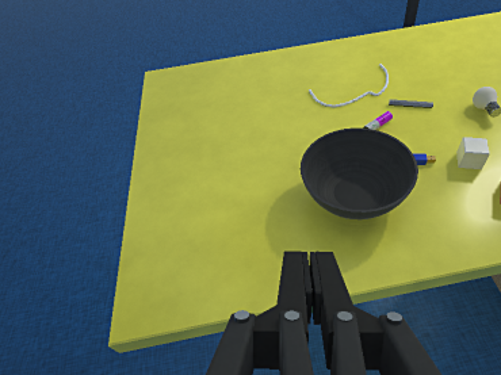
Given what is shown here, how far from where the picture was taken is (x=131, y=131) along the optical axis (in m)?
2.023

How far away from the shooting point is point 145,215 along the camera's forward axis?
48.0cm

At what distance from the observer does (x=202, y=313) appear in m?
0.373

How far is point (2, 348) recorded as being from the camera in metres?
1.295

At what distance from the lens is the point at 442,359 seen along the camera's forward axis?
3.221 ft

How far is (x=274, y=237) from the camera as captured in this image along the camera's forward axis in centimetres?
42.0

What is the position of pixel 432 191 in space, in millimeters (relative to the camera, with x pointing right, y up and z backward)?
(237, -6, -423)

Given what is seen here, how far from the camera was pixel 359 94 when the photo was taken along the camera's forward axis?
0.579 metres

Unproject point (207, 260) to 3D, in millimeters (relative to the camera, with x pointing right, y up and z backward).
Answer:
(-49, -89, -416)

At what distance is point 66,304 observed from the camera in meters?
1.364

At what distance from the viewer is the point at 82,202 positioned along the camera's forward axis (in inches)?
67.55
